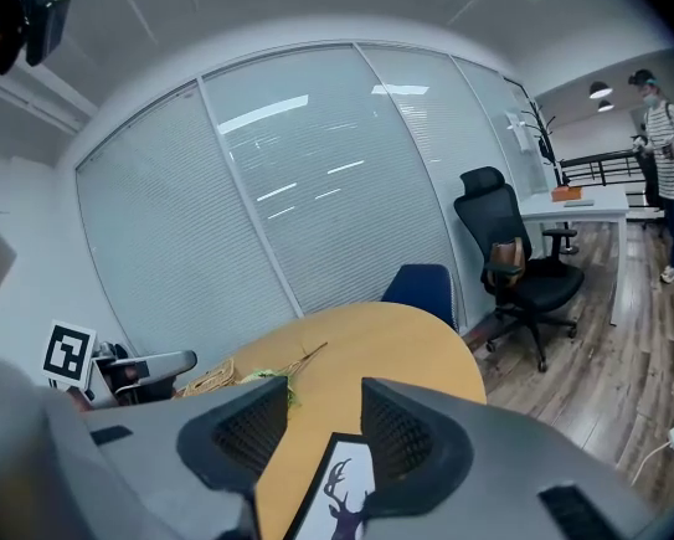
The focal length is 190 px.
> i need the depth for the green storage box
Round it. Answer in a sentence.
No green storage box in view, so I can't say.
> Point to a blue chair.
[421, 293]
